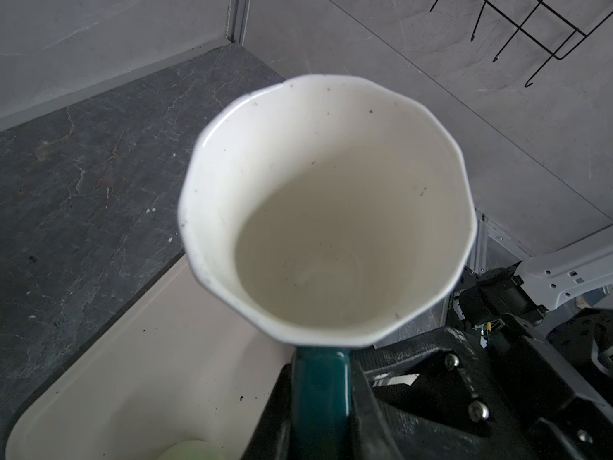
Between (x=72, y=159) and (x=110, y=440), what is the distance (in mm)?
344

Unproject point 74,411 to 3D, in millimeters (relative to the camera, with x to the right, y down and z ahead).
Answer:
(-226, 166, 291)

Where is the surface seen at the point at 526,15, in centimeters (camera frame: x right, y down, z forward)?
(39.3, -35.6, 46.1)

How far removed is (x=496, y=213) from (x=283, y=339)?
32.48 inches

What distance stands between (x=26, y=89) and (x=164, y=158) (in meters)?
0.20

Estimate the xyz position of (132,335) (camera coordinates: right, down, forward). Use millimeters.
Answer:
(-199, 113, 336)

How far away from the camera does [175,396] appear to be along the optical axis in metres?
0.32

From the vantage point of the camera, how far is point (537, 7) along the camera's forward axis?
0.45 metres

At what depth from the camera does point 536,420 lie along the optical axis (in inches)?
3.82

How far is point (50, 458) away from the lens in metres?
0.27

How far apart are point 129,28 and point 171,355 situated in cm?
52.3

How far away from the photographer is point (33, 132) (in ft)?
1.36

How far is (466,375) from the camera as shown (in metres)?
0.12

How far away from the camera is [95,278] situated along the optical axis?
354 millimetres

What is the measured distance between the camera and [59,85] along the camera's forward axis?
462 mm

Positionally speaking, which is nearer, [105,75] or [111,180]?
[111,180]

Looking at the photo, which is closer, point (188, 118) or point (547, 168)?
point (188, 118)

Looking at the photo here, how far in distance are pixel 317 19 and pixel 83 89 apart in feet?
1.61

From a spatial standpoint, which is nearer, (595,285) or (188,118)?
(595,285)

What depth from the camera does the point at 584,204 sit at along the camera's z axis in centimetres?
59.4

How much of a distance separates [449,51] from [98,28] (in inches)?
25.11

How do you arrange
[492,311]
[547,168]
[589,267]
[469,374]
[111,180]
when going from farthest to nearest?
[547,168], [492,311], [111,180], [589,267], [469,374]

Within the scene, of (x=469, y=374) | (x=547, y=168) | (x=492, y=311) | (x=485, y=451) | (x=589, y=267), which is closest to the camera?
(x=485, y=451)
